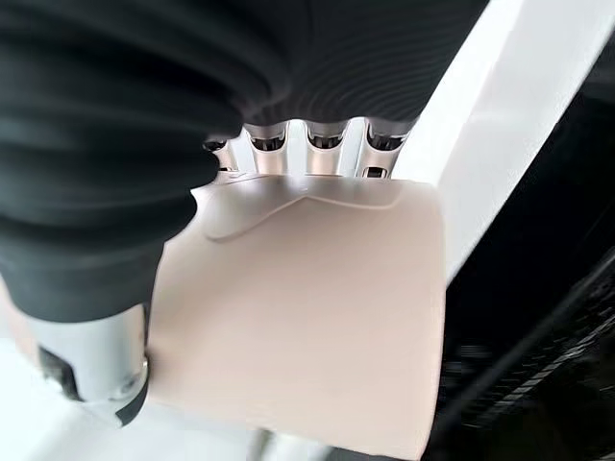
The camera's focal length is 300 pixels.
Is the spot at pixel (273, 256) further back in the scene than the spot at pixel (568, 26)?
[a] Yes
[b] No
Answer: [b]
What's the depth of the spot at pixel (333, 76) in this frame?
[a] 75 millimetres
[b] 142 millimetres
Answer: [a]
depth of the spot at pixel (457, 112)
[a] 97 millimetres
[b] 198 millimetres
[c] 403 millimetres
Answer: [b]
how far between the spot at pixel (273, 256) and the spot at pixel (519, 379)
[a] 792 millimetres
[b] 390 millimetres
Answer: [b]
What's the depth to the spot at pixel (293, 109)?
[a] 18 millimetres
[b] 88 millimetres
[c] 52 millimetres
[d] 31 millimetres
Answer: [b]
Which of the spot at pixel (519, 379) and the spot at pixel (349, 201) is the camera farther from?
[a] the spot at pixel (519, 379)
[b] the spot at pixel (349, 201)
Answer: [a]
